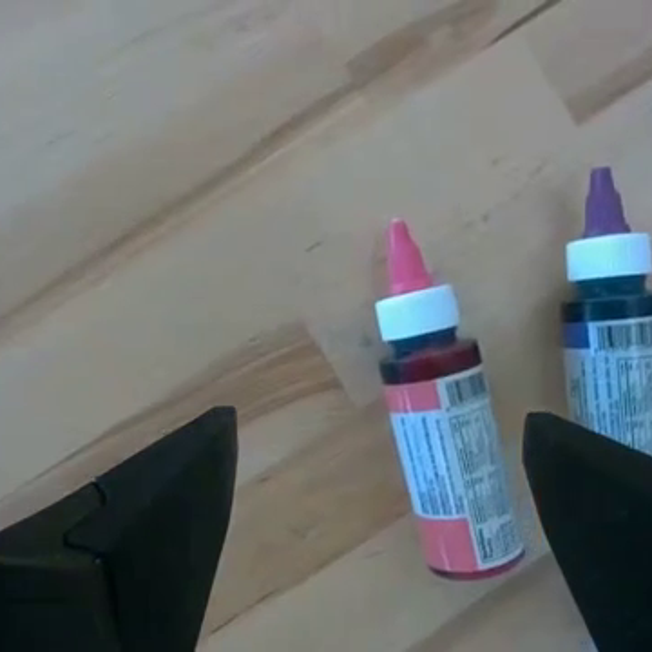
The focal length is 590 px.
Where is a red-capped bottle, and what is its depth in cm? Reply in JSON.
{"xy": [450, 459], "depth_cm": 18.8}
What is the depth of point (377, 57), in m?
0.216
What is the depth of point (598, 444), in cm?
8.9
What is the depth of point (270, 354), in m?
0.217
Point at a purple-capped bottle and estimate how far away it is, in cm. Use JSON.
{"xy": [618, 350], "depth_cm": 19.1}
